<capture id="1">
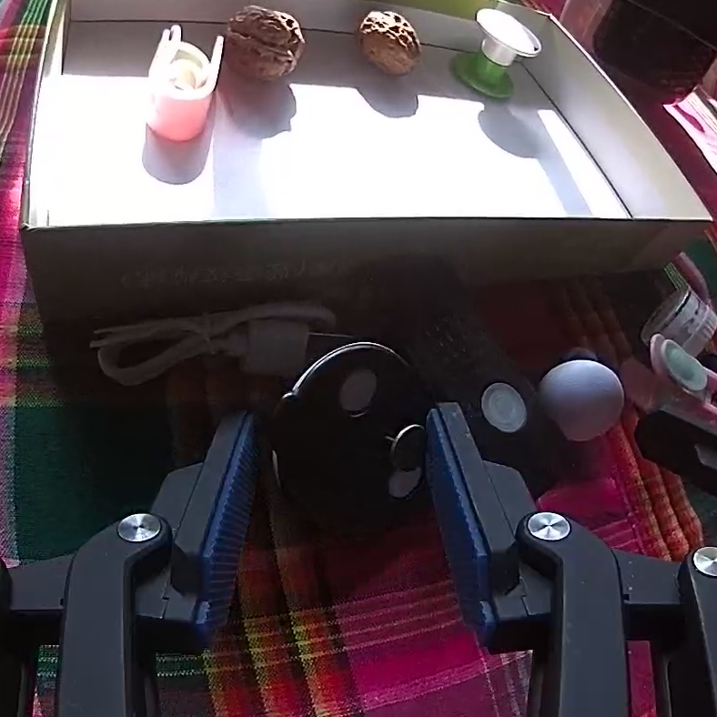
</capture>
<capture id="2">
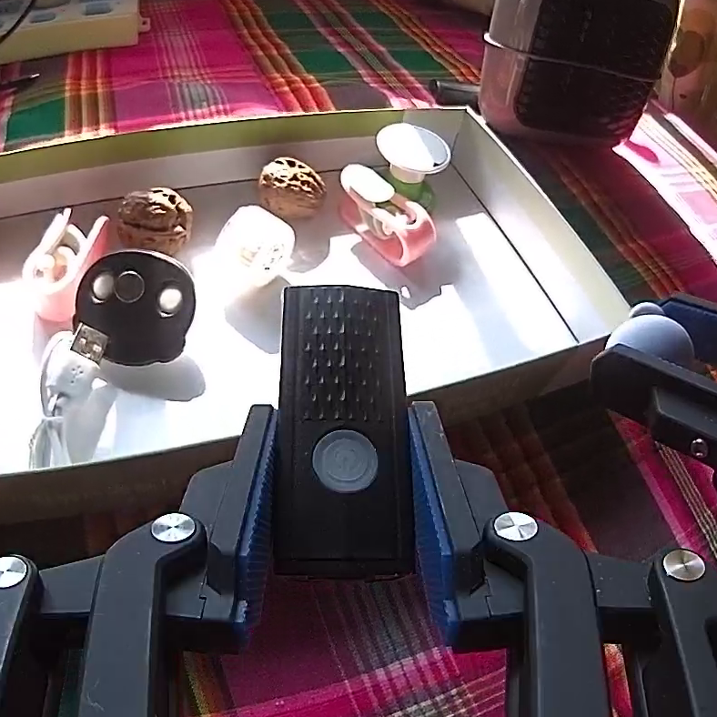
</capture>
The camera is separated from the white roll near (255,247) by 8.0 inches.
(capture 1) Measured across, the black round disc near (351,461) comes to 1.5 inches.
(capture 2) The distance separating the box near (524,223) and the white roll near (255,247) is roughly 5.0 inches.
